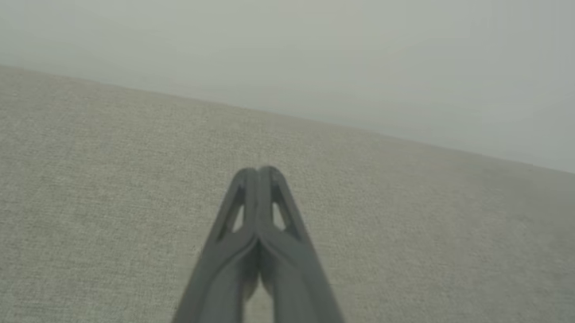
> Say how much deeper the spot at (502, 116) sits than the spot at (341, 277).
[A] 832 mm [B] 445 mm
[B] 445 mm
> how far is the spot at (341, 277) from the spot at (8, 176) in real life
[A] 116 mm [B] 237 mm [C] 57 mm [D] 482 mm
[B] 237 mm
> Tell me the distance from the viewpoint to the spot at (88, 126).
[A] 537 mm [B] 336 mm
[B] 336 mm
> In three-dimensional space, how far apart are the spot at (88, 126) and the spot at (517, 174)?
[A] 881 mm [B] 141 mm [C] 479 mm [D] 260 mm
[C] 479 mm
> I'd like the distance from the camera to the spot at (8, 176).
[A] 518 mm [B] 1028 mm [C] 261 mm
[C] 261 mm
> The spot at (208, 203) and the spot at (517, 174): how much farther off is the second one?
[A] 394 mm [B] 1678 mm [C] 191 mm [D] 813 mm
[C] 191 mm
